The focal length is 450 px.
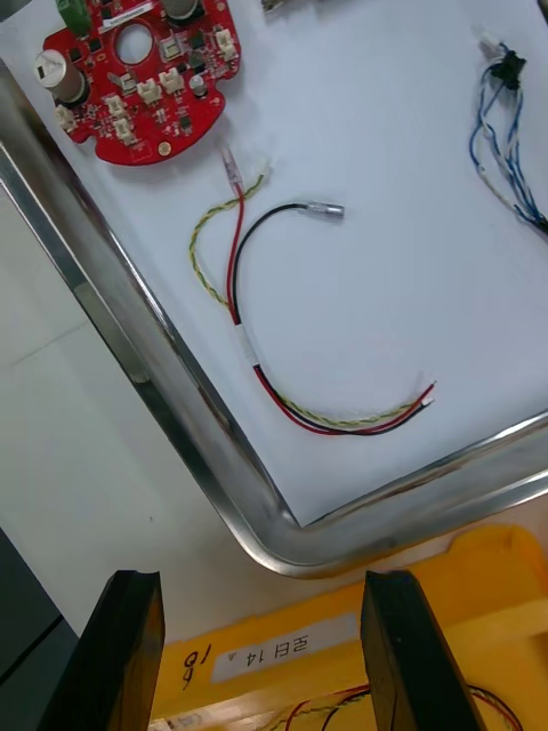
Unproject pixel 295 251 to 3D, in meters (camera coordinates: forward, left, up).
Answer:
(0.223, -0.015, 0.056)

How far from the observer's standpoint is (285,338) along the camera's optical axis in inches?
9.25

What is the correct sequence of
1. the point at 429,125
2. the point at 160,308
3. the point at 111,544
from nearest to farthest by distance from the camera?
the point at 429,125
the point at 160,308
the point at 111,544

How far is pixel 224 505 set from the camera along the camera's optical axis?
23.9 centimetres

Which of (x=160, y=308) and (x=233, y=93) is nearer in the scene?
(x=233, y=93)

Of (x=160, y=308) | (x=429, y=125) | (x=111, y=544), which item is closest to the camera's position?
(x=429, y=125)

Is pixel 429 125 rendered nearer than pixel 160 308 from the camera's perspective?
Yes

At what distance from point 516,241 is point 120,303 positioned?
192 mm

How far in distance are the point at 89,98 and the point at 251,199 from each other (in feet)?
0.287

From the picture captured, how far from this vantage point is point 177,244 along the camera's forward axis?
0.750 ft

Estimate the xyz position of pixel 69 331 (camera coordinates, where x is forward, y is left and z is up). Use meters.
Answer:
(0.251, 0.109, 0.019)

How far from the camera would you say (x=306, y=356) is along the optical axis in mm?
236

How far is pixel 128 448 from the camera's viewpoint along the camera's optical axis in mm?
266

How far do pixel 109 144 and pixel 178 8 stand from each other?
63mm

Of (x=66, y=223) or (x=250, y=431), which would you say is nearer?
(x=66, y=223)

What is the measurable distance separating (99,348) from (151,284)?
0.049m

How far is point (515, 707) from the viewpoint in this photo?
276mm

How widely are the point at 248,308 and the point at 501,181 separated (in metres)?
0.132

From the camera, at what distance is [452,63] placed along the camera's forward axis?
19.4cm

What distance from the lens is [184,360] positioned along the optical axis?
0.801 feet

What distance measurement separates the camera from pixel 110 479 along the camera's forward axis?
0.273 meters

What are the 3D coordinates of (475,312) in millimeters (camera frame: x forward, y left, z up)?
(220, -104, 26)

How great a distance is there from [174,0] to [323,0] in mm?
64
